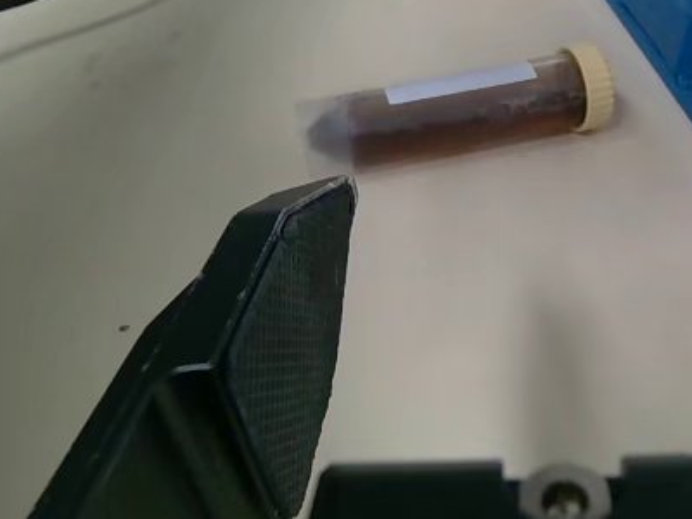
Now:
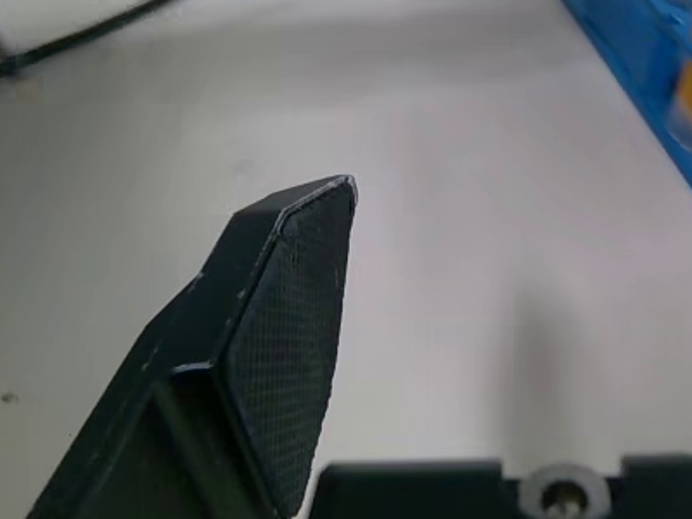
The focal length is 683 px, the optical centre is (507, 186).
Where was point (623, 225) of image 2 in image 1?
[655, 193]
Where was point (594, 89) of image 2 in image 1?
[626, 69]
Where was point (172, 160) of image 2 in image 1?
[242, 131]
